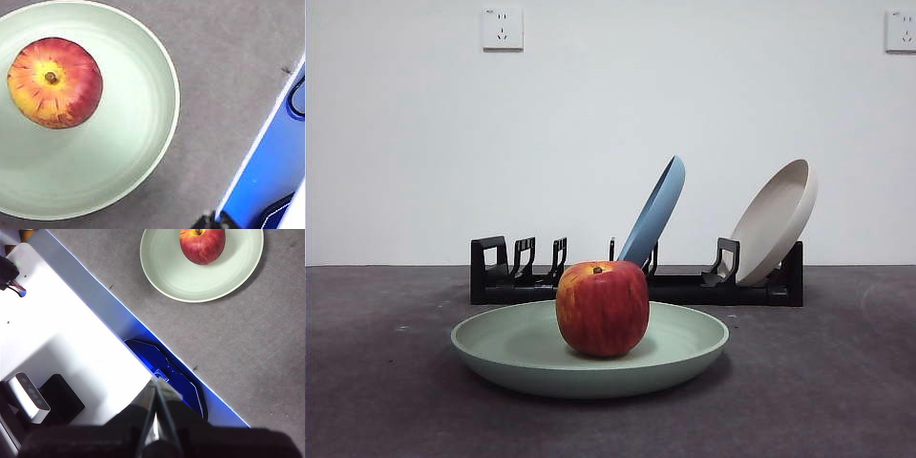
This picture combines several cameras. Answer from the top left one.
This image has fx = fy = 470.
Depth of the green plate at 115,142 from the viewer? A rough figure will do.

Seen from the camera, the green plate at 115,142 lies at a depth of 416 mm.

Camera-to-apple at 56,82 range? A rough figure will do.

The apple at 56,82 is at a depth of 375 mm.

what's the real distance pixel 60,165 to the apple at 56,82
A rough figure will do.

The actual distance between pixel 60,165 and the apple at 56,82 is close to 78 mm.

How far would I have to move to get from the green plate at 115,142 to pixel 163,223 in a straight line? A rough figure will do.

The Euclidean distance from the green plate at 115,142 to pixel 163,223 measures 81 mm.

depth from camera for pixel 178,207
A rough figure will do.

Pixel 178,207 lies at roughly 397 mm from the camera.

